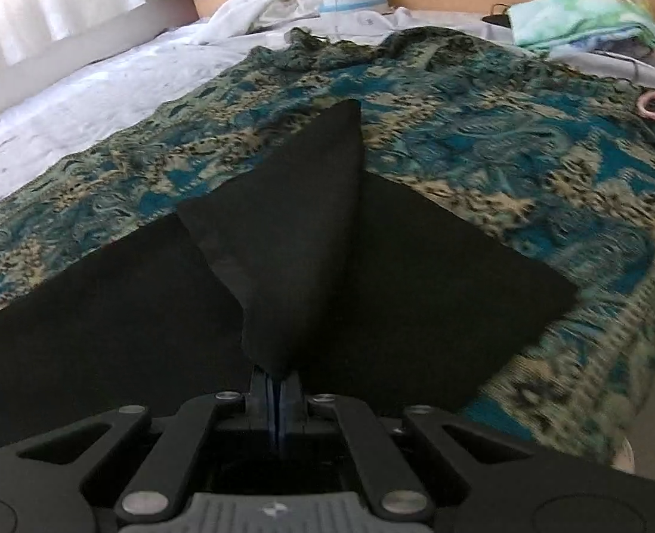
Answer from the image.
Where in the image do you see any bedspread, and how far from the camera (in cm)? Answer none if you can't see it.
=> 521,174, 27 centimetres
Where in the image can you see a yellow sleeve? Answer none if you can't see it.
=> none
